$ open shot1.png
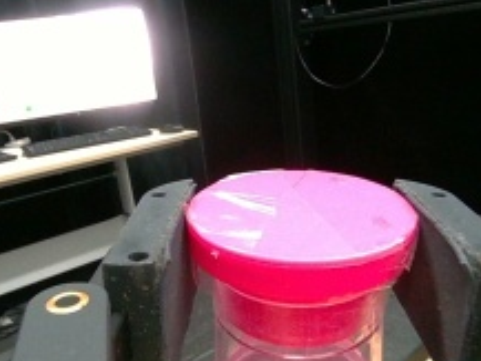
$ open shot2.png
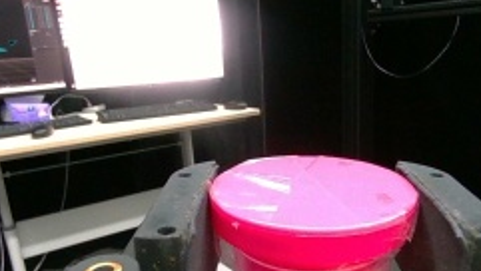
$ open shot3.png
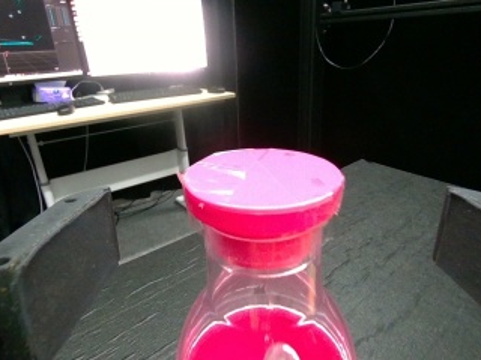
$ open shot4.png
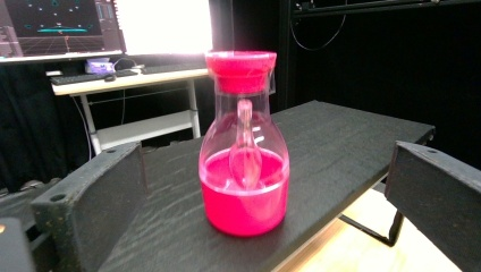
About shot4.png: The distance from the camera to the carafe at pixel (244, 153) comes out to 15 centimeters.
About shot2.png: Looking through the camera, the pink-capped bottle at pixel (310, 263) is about 7 centimeters away.
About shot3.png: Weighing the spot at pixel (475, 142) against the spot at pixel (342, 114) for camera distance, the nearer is the spot at pixel (475, 142).
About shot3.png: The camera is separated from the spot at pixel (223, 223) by 7 centimeters.
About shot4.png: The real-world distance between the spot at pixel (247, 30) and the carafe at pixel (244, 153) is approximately 142 centimeters.
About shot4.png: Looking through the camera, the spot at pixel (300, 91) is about 151 centimeters away.
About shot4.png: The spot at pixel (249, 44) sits 144 centimeters from the camera.
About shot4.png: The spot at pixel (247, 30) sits 142 centimeters from the camera.
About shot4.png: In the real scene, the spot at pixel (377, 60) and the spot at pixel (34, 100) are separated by 199 centimeters, point to point.
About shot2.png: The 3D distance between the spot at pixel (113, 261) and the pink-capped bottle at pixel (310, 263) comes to 3 centimeters.
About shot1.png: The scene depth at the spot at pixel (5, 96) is 169 centimeters.
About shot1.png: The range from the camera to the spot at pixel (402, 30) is 129 centimeters.
